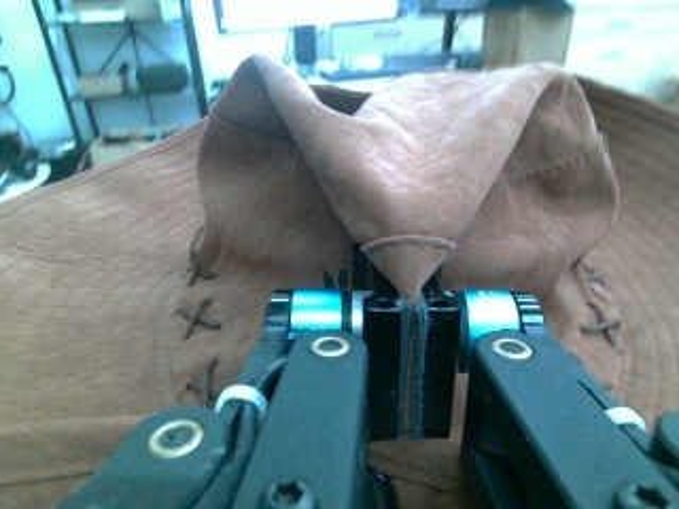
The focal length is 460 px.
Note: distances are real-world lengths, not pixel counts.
Checking: how far is pixel (88, 109) from pixel (556, 39)?
~8.3 feet
Which is further into the scene, pixel (556, 39) or pixel (28, 102)?
Pixel (28, 102) is the farther one.
Distance of pixel (88, 109) from the lens?
Pixel (88, 109) sits about 9.0 feet away.
Pixel (181, 81) is how far from pixel (399, 300)?
approx 9.6 feet
Compute the depth of pixel (200, 463) in camera coordinates.
Somewhere near 0.2 feet.
